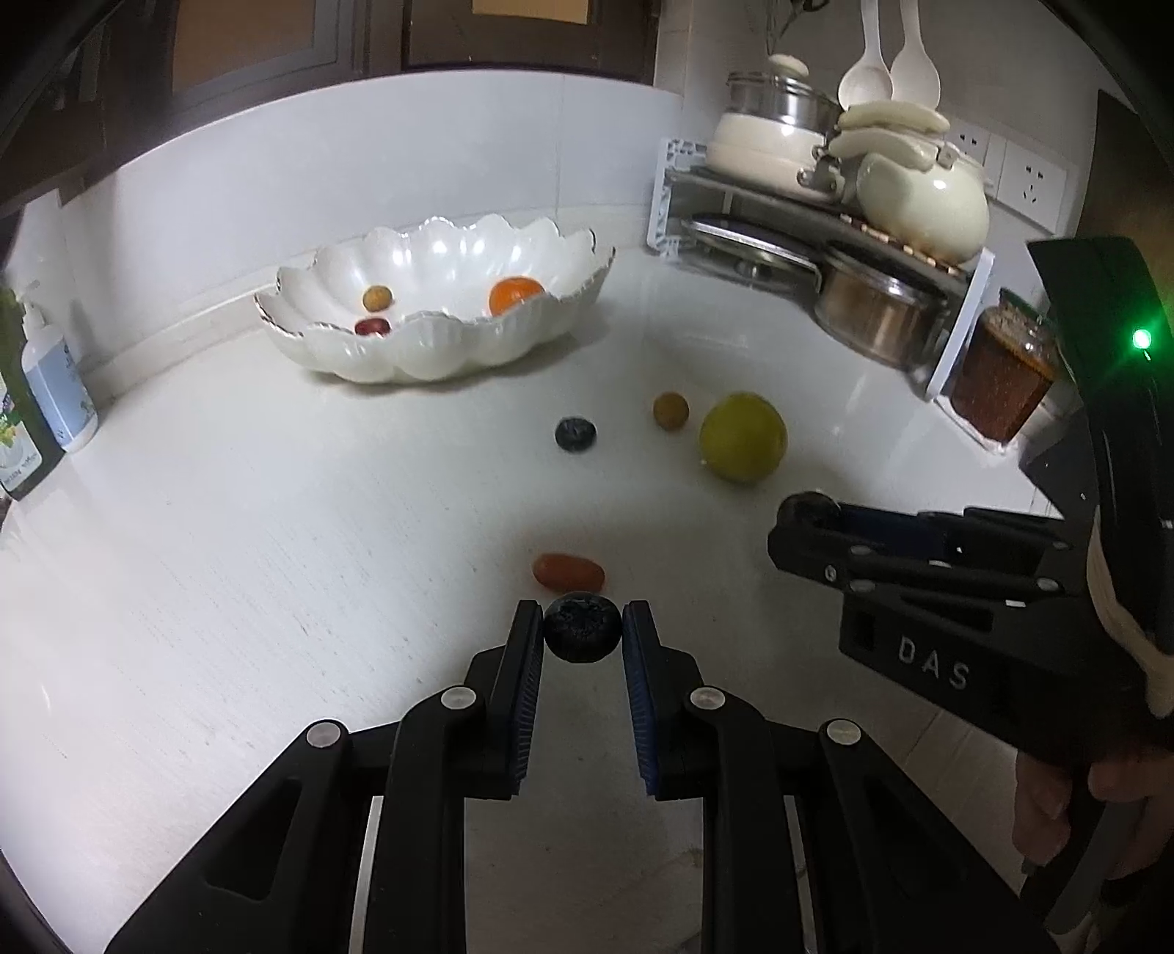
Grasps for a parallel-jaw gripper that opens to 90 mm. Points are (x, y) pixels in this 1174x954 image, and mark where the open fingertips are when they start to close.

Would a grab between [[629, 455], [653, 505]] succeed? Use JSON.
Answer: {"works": false, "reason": "misses"}

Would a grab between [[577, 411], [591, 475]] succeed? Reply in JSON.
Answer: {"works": true}

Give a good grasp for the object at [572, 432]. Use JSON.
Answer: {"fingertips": [[542, 434], [608, 440]]}

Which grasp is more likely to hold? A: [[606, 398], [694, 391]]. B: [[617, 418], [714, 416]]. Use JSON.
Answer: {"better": "B", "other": "misses"}

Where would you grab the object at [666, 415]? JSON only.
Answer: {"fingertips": [[619, 423], [712, 415]]}

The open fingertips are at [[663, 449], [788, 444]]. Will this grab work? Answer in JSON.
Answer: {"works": true}

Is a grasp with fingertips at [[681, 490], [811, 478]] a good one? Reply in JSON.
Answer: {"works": false, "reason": "slips"}

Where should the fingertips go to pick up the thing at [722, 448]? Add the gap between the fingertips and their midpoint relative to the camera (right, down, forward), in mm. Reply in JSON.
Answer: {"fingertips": [[682, 437], [790, 479]], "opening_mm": 64, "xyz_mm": [83, -22, 233]}

